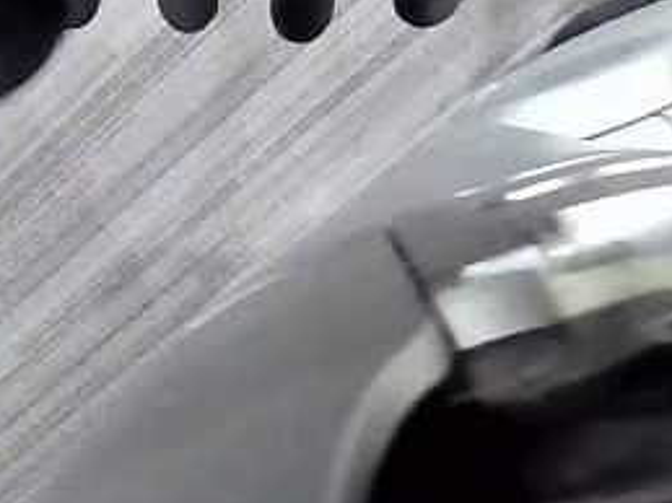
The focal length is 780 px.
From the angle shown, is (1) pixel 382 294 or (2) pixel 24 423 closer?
(1) pixel 382 294

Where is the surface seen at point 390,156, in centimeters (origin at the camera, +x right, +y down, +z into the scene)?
(3.9, -7.1, 60.0)

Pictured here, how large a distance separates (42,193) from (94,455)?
548mm

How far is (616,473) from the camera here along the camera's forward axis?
5.10 inches

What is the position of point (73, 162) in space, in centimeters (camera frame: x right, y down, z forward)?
(-22.0, -7.4, 63.6)

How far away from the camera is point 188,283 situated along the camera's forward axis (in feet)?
2.066

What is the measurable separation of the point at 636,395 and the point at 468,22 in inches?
19.03

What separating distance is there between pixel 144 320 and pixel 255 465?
0.528 m

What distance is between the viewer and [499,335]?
15.2 cm

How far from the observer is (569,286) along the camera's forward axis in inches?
6.55

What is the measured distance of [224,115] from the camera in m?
0.618

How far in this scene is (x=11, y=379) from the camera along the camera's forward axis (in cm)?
65.3

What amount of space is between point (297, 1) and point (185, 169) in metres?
0.440

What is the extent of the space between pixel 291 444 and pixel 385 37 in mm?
503

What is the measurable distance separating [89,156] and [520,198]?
493mm

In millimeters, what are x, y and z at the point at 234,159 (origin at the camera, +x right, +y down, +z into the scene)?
(-79, -73, 619)

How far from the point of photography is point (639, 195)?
0.208 meters

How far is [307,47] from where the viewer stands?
1.984 ft

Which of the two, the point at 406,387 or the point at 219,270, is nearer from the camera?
the point at 406,387

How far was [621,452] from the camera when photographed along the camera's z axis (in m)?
0.132
